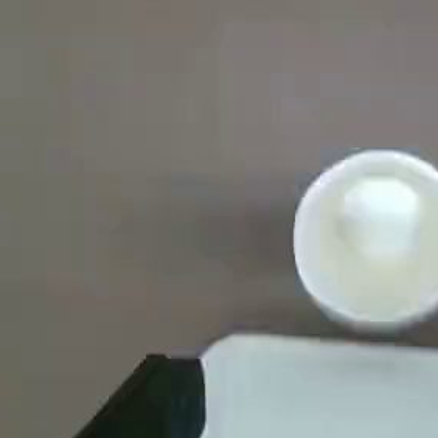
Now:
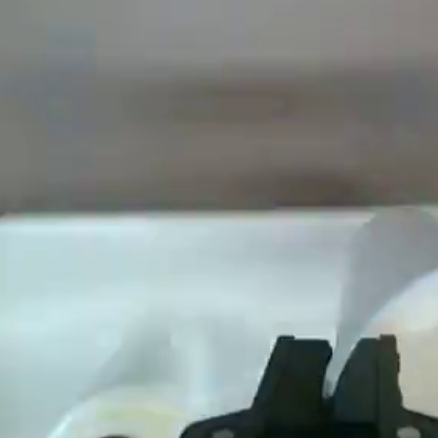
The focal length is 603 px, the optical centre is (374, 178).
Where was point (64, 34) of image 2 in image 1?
[310, 177]
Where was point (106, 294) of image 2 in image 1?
[309, 419]
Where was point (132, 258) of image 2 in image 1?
[338, 387]
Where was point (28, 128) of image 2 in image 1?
[267, 255]
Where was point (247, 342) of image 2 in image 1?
out of view
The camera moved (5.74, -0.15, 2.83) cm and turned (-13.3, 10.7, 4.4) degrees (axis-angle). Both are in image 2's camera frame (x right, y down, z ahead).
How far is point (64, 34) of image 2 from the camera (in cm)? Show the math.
In image 1: (310, 177)
Lens distortion: small
Without the rotation = (310, 177) rotated by (13.3, -10.7, -4.4) degrees = (183, 41)
Parallax in x = 183 − 64 = 119 px
Pixels from centre = 183 − 374 = -191 px
Depth = (focal length × move right − pixels from centre × move ahead) ÷ parallax = (603 × 5.74 − (-191) × 2.83) ÷ 119 = (3461.22 − (-540.53)) ÷ 119 = 4001.75 ÷ 119 = 33.6 cm
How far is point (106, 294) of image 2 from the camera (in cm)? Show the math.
In image 1: (309, 419)
Lens distortion: small
Without the rotation = (309, 419) rotated by (13.3, -10.7, -4.4) degrees = (212, 281)
Parallax in x = 212 − 106 = 106 px
Pixels from centre = 212 − 374 = -162 px
Depth = (focal length × move right − pixels from centre × move ahead) ÷ parallax = (603 × 5.74 − (-162) × 2.83) ÷ 106 = (3461.22 − (-458.46)) ÷ 106 = 3919.68 ÷ 106 = 37.0 cm
